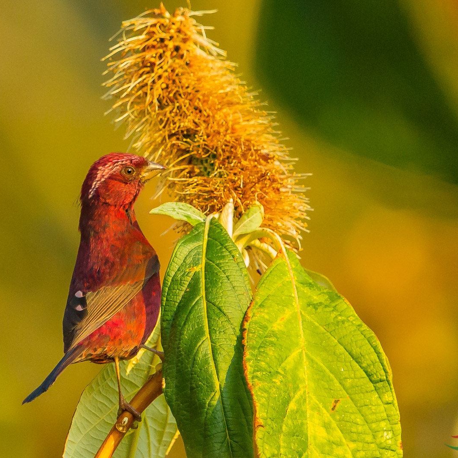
> For the dried flower head at (201, 122), is its width over 10 centimeters? Write 1 for yes and 0 for no.
0
> length the dried flower head at (201, 122) please
No need to be exact. Reply in plain English.
Best guess, 14 centimeters.
